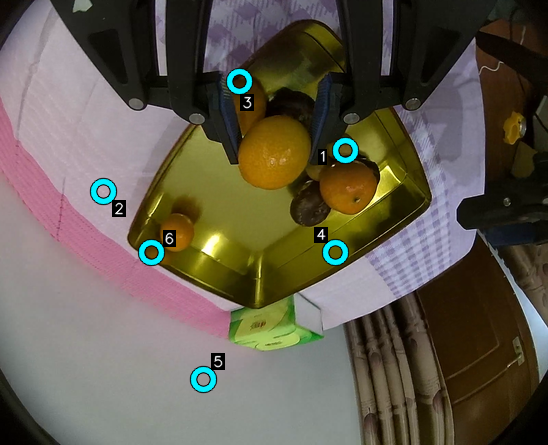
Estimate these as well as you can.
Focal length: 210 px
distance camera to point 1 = 5.7 inches.
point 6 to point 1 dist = 7.8 inches.
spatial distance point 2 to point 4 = 10.6 inches.
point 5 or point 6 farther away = Point 5.
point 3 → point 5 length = 19.9 inches.
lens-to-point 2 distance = 7.2 inches.
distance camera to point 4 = 8.2 inches.
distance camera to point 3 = 4.3 inches.
